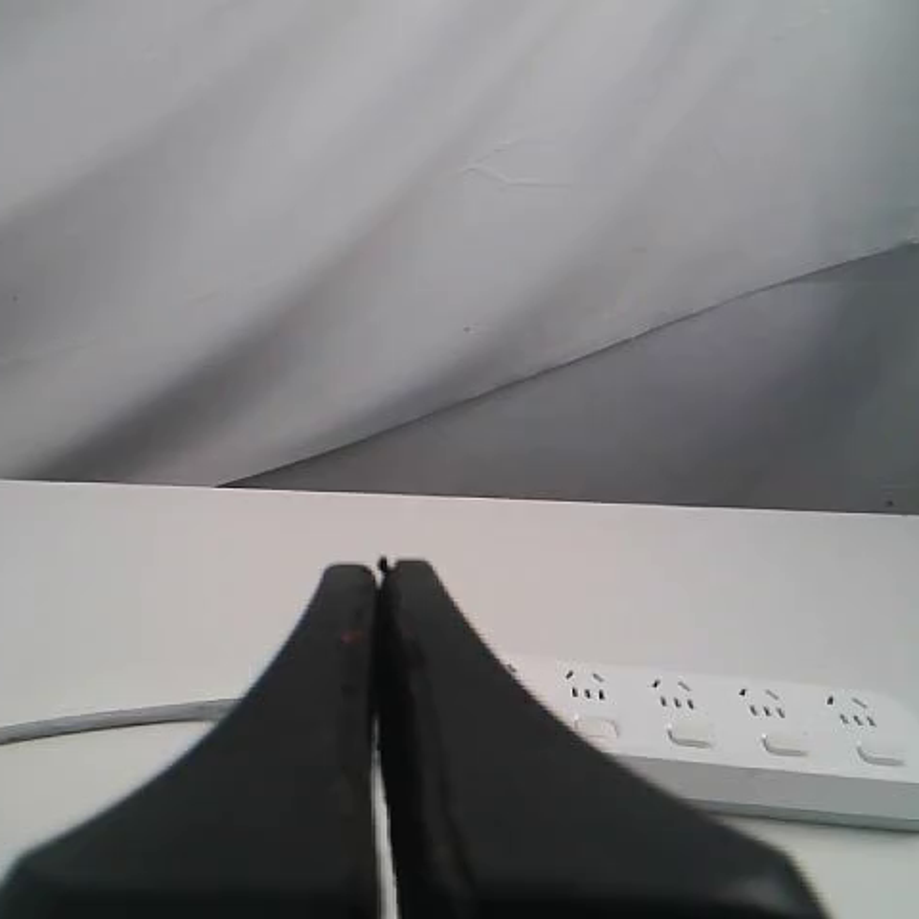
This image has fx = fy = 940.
fingertips to the power strip seen at 755,738 under 800 mm?
yes
